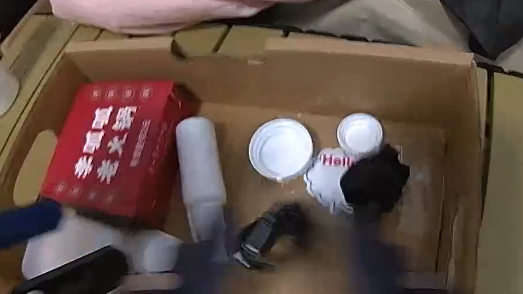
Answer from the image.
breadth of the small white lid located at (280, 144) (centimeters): 4.2
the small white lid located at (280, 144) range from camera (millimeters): 224
